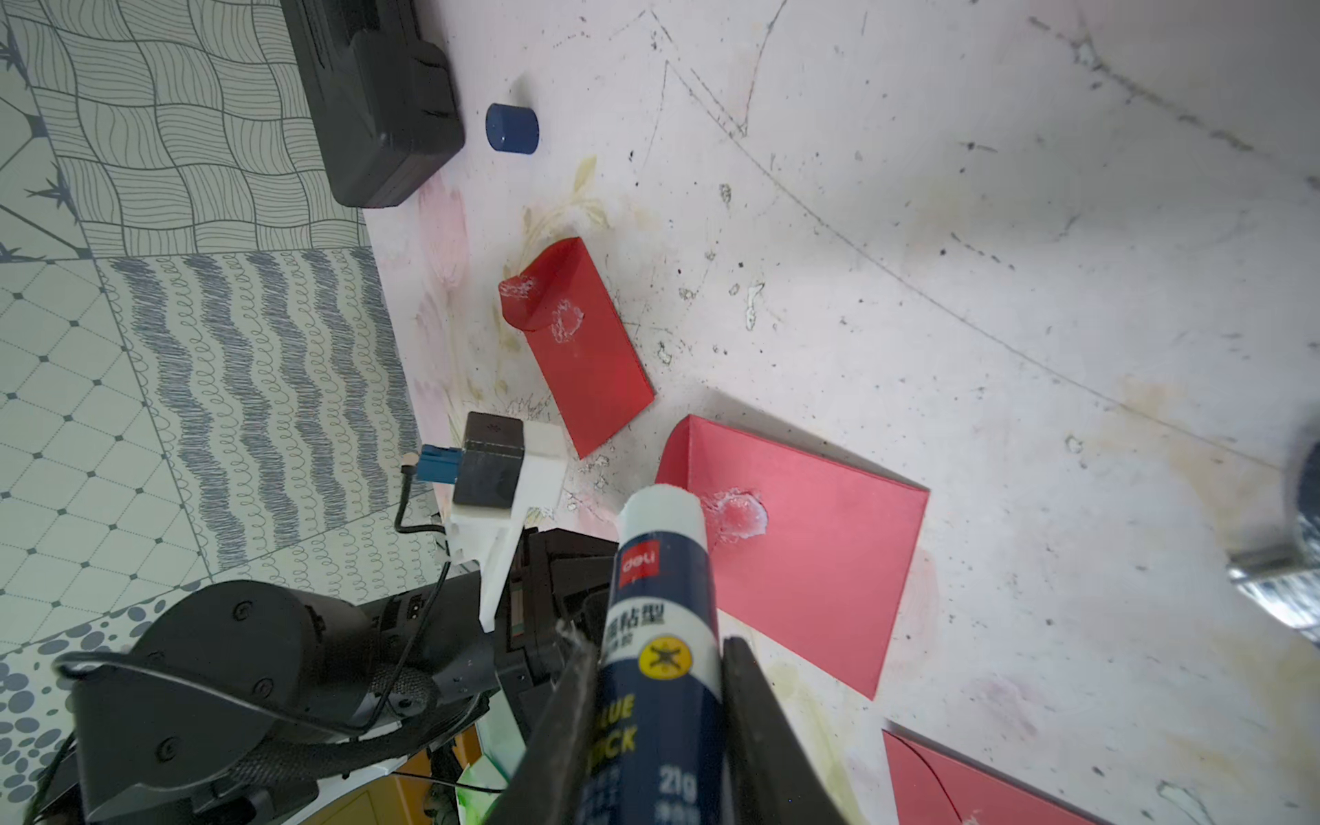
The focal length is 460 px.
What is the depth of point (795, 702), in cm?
26.0
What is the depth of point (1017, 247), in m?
0.14
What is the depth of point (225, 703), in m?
0.16
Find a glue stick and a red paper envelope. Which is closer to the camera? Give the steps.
Glue stick: pixel (657, 726), depth ~ 7.2 cm
Red paper envelope: pixel (813, 525), depth ~ 22.1 cm
Depths: 7.2 < 22.1
Answer: glue stick
